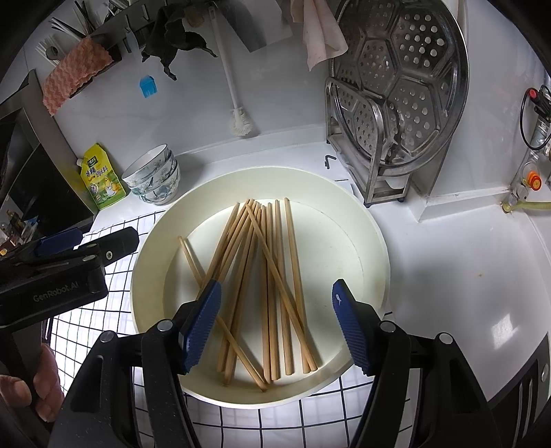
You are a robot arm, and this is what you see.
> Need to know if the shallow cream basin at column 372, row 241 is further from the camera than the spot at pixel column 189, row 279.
no
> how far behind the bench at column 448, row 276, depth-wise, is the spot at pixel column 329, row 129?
roughly 7.8 in
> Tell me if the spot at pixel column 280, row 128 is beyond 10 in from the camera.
yes
